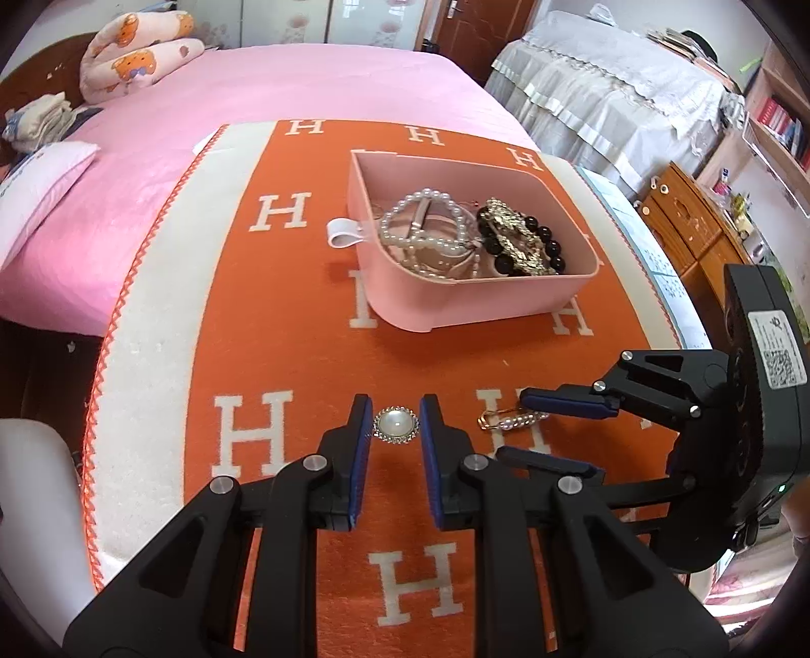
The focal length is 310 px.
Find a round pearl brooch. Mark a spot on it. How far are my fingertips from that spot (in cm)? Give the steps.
Where the fingertips would meet: at (397, 399), depth ≈ 13.1 cm
Round pearl brooch: at (397, 425), depth ≈ 12.4 cm
Forward = object depth − fingertip depth = 12.4 − 13.1 = -0.7 cm
Right of the fingertips ≈ 0.0 cm
Down from the fingertips ≈ 1.0 cm
Distance = √(forward² + right² + down²) = √((-0.7)² + 0.0² + 1.0²) = 1.2 cm
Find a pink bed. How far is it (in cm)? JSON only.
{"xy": [152, 165], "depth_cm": 42.8}
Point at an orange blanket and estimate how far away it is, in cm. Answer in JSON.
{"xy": [282, 325], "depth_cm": 17.6}
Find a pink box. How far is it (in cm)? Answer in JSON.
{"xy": [482, 303], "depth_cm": 17.9}
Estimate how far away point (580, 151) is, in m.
1.067
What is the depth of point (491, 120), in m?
0.767
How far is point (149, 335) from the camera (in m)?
0.150
